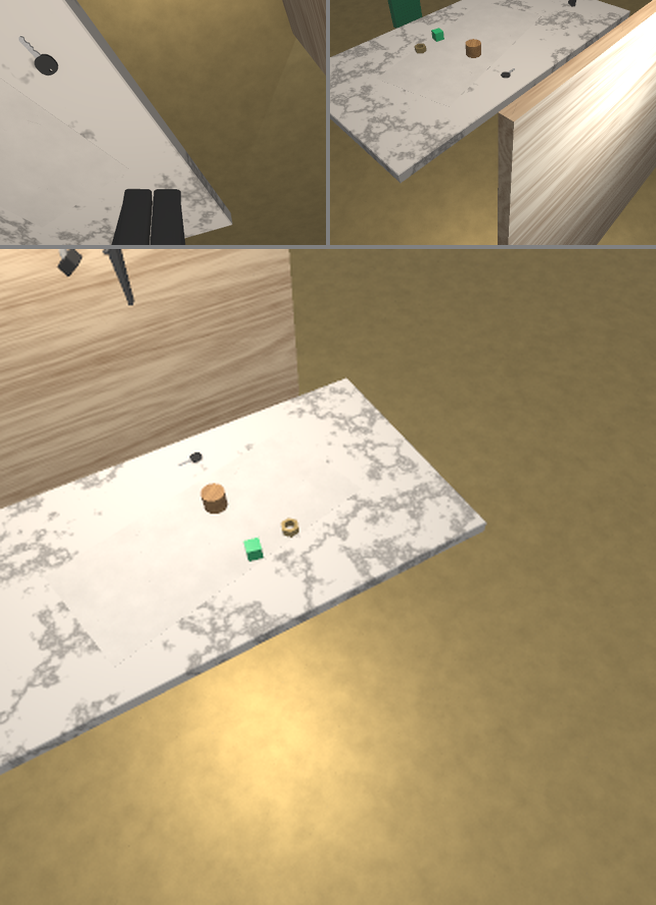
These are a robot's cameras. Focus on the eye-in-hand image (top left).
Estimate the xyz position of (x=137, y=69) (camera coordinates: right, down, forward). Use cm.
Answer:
(-8.8, -18.5, 104.2)

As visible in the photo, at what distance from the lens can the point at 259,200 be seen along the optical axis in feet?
4.800

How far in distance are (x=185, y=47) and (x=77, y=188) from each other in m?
0.633

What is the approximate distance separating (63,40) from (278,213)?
4.865 ft

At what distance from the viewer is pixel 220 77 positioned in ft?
3.436

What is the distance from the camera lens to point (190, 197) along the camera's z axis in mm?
515

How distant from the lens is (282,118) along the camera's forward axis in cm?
114.7

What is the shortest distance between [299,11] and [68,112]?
60.6cm

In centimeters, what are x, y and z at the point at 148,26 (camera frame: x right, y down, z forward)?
(-4.6, -30.2, 94.8)

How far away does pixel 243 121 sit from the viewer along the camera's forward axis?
3.820ft

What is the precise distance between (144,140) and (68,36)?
175mm

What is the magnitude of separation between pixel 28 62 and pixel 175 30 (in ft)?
2.153

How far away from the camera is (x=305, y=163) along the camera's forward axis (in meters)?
1.293

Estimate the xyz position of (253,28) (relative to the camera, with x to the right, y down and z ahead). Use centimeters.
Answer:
(28.8, -29.6, 93.4)

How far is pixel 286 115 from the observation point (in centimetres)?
113.8

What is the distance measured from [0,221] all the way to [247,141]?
93.2 centimetres

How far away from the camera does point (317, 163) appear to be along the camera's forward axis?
4.233 feet

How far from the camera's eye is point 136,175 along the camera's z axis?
1.595 feet
